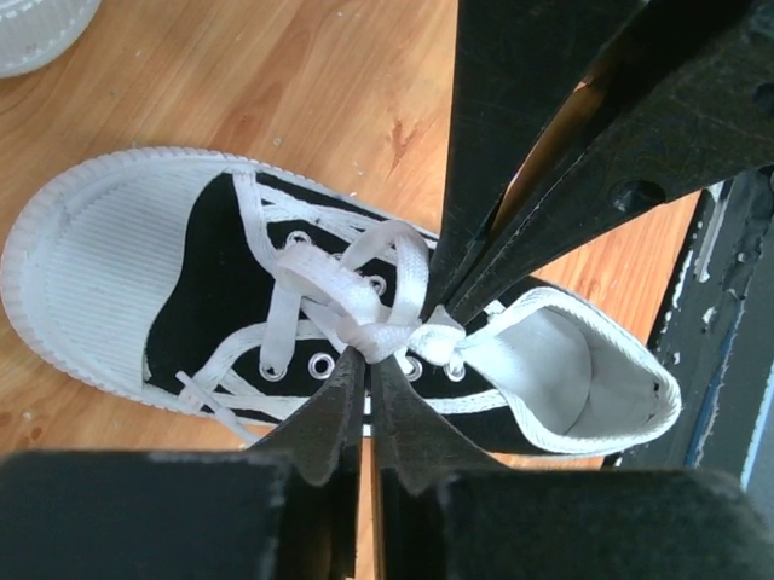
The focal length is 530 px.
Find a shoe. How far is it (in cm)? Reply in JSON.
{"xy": [198, 272], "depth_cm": 17.0}
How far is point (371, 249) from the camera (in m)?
0.160
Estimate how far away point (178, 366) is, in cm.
16.5
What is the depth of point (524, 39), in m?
0.072
